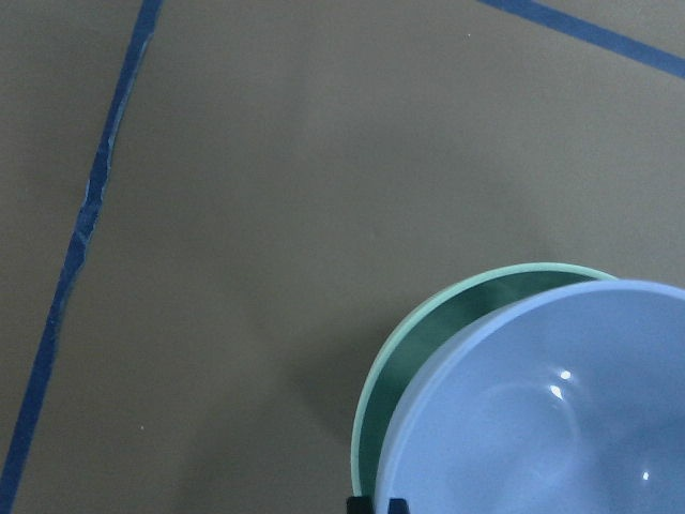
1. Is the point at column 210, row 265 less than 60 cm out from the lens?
Yep
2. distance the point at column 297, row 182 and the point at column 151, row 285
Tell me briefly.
approx 8.7 cm
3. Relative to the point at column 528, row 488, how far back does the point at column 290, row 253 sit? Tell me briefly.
by 4.5 cm
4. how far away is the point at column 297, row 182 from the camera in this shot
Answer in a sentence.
The camera is 24.5 cm from the point at column 297, row 182.
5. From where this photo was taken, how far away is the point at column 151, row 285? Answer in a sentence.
That's 24.3 cm.
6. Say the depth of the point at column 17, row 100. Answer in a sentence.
It's 23.6 cm away.
